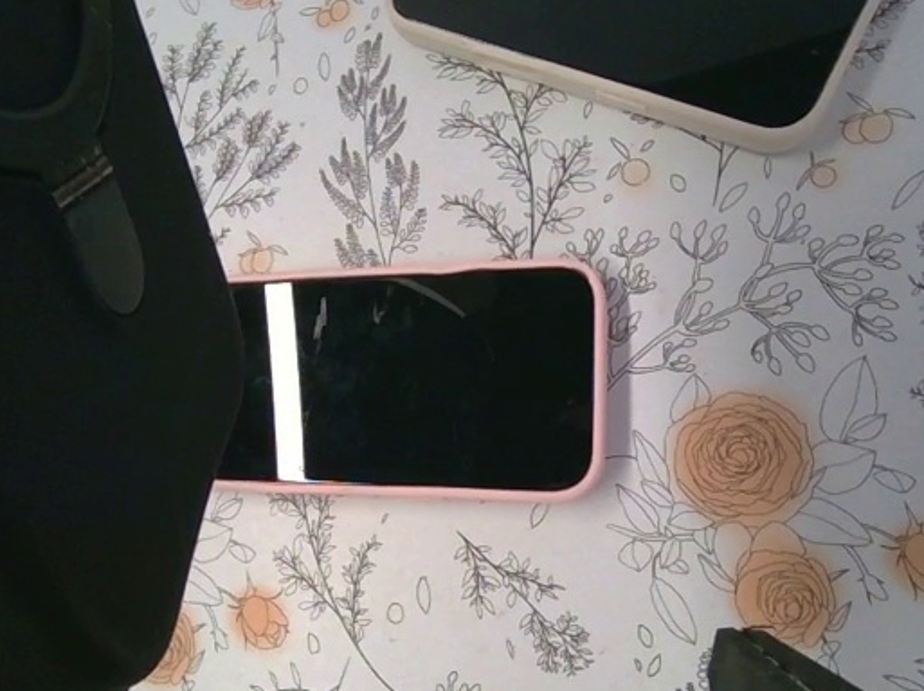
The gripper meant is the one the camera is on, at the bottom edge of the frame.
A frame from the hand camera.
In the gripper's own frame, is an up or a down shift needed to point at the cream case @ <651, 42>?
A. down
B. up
B
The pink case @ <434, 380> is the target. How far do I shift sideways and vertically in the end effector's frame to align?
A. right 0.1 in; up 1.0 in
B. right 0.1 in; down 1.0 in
B
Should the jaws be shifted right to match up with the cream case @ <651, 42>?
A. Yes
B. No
A
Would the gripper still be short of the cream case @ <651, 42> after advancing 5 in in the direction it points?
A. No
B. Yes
B
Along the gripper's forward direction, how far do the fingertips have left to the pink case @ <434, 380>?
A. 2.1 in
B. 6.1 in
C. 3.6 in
B
